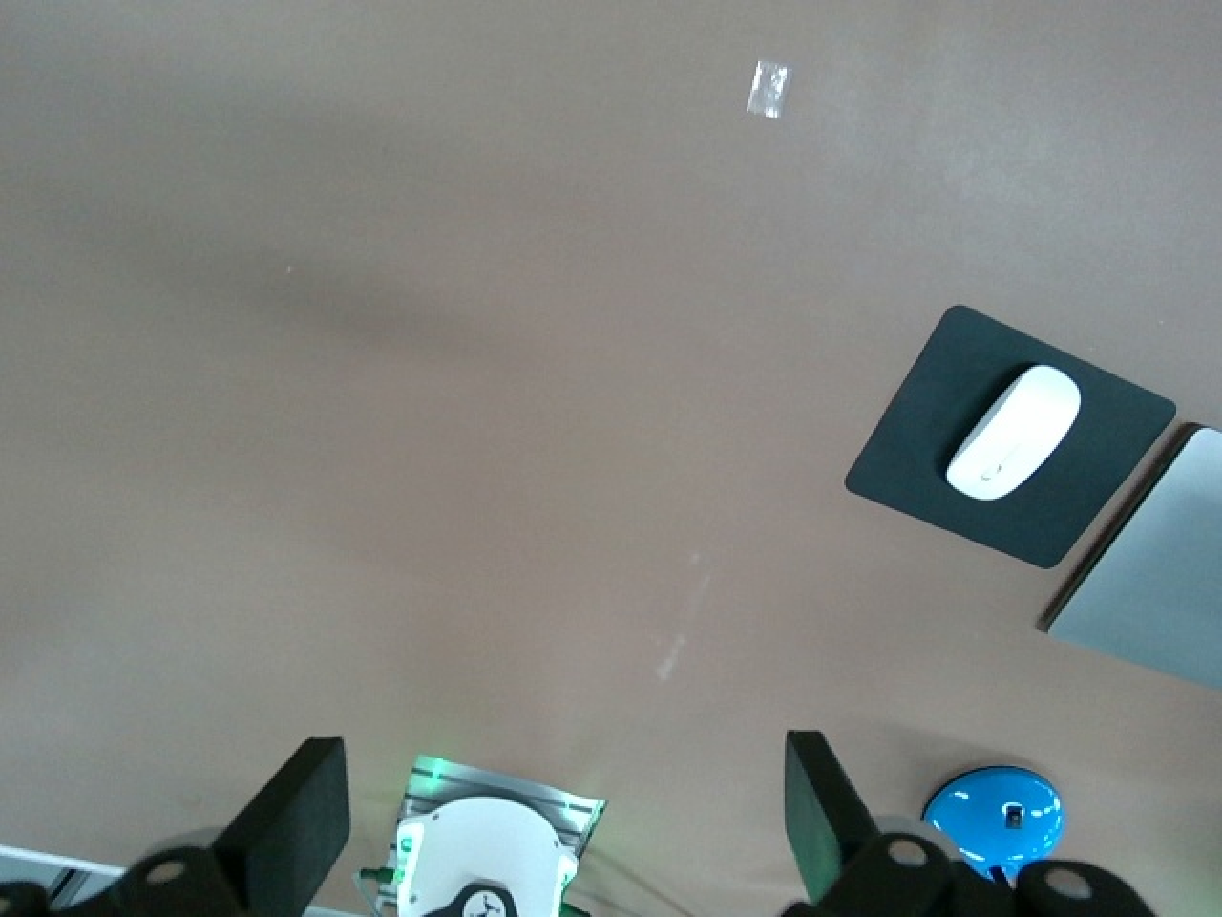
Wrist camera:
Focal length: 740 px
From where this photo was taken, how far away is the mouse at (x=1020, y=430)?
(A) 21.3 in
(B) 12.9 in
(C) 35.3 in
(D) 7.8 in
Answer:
A
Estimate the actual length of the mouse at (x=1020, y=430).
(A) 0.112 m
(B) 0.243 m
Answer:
A
